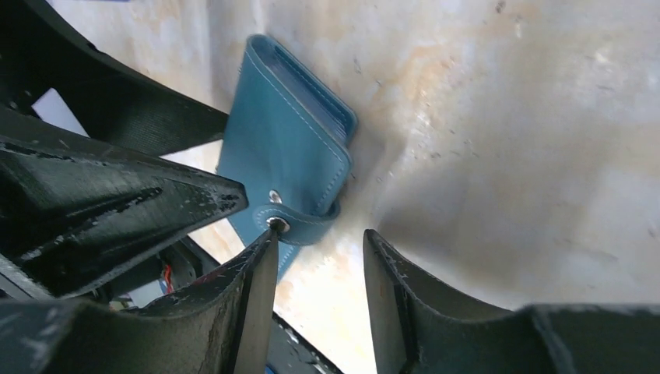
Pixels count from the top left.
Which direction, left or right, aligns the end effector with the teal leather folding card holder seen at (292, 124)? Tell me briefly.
It's left for the teal leather folding card holder.
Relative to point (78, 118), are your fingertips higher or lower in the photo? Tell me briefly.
In the photo, the fingertips appear lower than point (78, 118).
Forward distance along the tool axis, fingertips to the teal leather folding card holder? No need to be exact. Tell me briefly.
Close to 3 cm.
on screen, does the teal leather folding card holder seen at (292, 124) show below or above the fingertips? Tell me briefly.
The teal leather folding card holder seen at (292, 124) appears above the fingertips in the picture.
